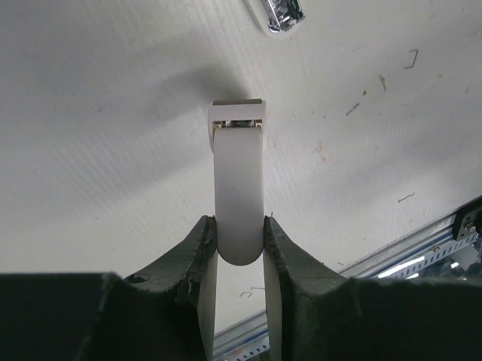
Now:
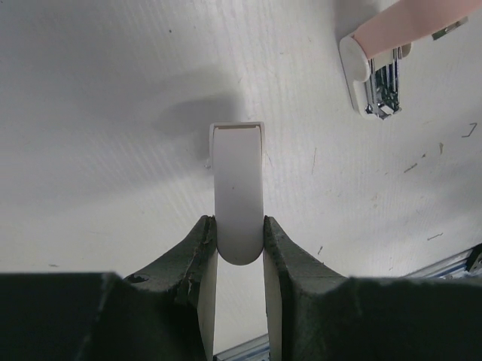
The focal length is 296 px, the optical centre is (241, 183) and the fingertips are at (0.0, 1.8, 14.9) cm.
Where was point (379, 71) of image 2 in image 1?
out of view
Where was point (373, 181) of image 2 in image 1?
[312, 126]
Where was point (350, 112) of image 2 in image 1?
[257, 35]
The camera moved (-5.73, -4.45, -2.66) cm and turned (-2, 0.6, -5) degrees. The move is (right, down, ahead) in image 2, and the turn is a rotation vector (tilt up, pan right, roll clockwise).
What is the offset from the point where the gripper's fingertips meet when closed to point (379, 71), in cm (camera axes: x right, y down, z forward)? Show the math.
Match in image 1: out of view, so can't triangulate
Depth by eye ~ 15.9 cm
Right of the camera = (x - centre x) * depth / focal length = (379 - 241) * 15.9 / 296 = 7.4 cm
Down from the camera = (y - centre y) * depth / focal length = (71 - 183) * 15.9 / 296 = -6.0 cm
Offset = (right, down, depth) - fingertips = (7.4, -6.0, 15.9) - (0.0, 1.8, 14.9) = (7.4, -7.8, 1.0) cm
Between the fingers? no
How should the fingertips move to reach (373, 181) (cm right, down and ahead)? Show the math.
Match in image 1: (312, 126)
Lens distortion: small
Corrected for the turn = (312, 126) rotated by (2, -0.6, 5) degrees = (314, 122)
Parallax in x = 314 - 373 = -59 px
Pixels from centre = 314 - 241 = 73 px
Depth = (focal length * move right - pixels from centre * move ahead) / parallax = (296 * (-5.73) - 73 * (-2.66)) / (-59) = (-1696.08 - (-194.18)) / (-59) = -1501.9 / (-59) = 25.5 cm
Right of the camera = (x - centre x) * depth / focal length = (373 - 241) * 25.5 / 296 = 11.4 cm
Down from the camera = (y - centre y) * depth / focal length = (181 - 183) * 25.5 / 296 = -0.2 cm
Offset = (right, down, depth) - fingertips = (11.4, -0.2, 25.5) - (0.0, 1.8, 14.9) = (11.4, -2.0, 10.6) cm
Between the fingers? no
